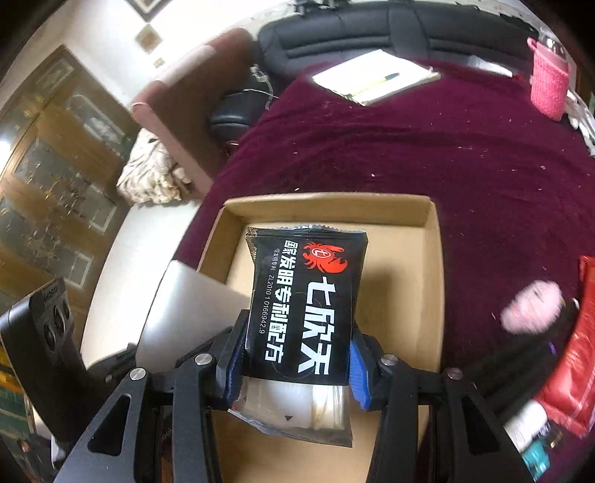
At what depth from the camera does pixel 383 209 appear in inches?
6.94

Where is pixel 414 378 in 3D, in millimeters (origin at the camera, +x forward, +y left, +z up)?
(63, -42, -43)

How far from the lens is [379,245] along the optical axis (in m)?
0.190

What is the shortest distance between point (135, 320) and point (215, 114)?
1.597 metres

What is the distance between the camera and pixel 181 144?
100.4cm

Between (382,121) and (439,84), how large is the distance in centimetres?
17.3

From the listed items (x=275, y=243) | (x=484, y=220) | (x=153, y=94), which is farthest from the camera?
(x=153, y=94)

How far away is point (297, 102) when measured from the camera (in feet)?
1.117

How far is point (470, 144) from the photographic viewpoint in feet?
0.624

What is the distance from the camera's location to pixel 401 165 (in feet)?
0.713

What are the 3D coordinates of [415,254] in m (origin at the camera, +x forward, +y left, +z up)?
(0.174, -0.103, 0.001)

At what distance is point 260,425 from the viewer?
0.088 meters

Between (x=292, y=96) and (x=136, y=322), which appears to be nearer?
(x=292, y=96)

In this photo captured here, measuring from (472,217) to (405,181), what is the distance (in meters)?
0.079

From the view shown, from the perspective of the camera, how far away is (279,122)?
0.325m

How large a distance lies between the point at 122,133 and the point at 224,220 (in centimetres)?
318.6

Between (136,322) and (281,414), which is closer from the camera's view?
(281,414)

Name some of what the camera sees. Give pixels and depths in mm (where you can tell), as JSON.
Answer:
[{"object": "white bottle", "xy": [524, 424]}, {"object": "black snack packet", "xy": [305, 305], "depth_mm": 100}, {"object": "red pouch", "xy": [576, 353]}, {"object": "pink fluffy ball", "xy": [531, 305]}, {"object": "pen", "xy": [391, 77], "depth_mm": 283}, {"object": "pink knitted cup cover", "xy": [550, 82]}]
